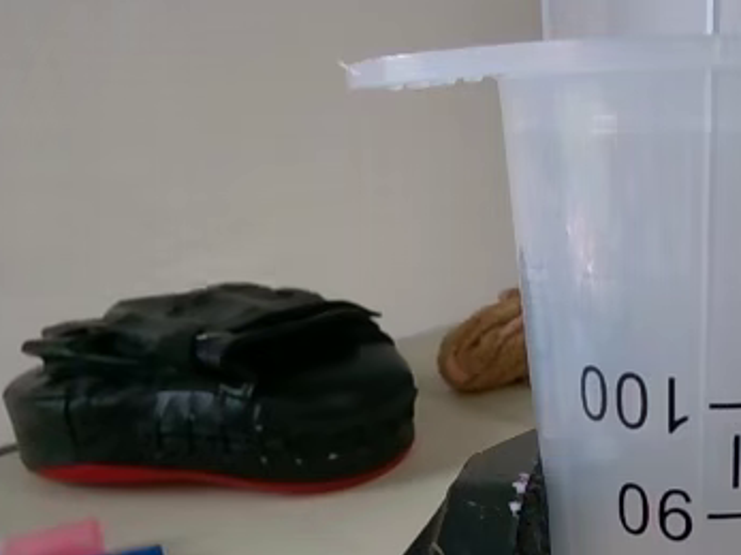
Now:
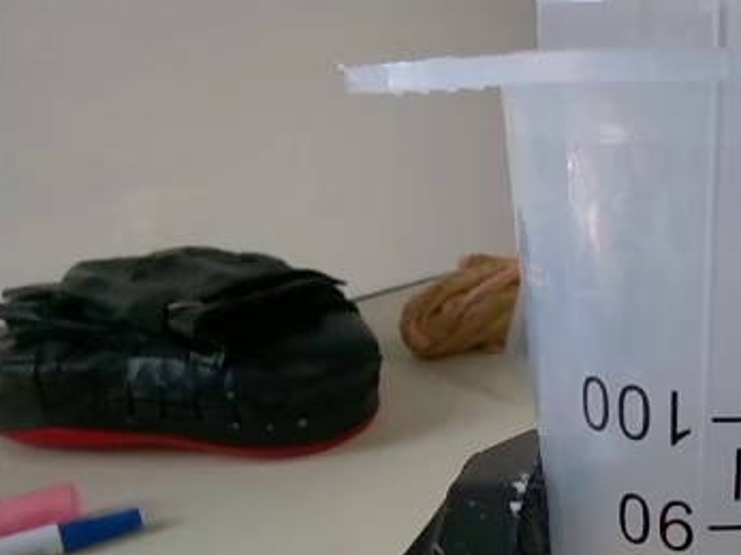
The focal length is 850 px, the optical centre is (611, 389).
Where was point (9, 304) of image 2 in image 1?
[46, 340]
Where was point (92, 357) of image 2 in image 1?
[122, 391]
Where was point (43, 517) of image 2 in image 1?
[64, 554]
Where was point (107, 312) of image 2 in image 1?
[139, 346]
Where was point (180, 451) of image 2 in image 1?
[210, 488]
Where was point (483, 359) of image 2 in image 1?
[522, 393]
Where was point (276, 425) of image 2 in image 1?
[306, 459]
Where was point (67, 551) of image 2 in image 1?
out of view
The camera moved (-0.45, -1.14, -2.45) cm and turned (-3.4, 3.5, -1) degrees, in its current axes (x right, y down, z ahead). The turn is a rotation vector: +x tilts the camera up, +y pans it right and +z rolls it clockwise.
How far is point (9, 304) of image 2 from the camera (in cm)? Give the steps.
Match in image 1: (46, 340)
Lens distortion: small
Corrected for the turn = (46, 340) rotated by (3.4, -3.5, 1) degrees = (-34, 275)
Parallax in x = -34 - 9 = -43 px
Pixels from centre = -34 - 611 = -645 px
Depth = (focal length · move right - pixels from centre · move ahead) / parallax = (850 · (-0.45) - (-645) · (-2.45)) / (-43) = (-382.5 - 1580.25) / (-43) = -1962.75 / (-43) = 45.6 cm
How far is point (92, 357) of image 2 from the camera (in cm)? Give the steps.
Match in image 1: (122, 391)
Lens distortion: small
Corrected for the turn = (122, 391) rotated by (3.4, -3.5, 1) degrees = (50, 330)
Parallax in x = 50 - 92 = -42 px
Pixels from centre = 50 - 611 = -561 px
Depth = (focal length · move right - pixels from centre · move ahead) / parallax = (850 · (-0.45) - (-561) · (-2.45)) / (-42) = (-382.5 - 1374.45) / (-42) = -1756.95 / (-42) = 41.8 cm
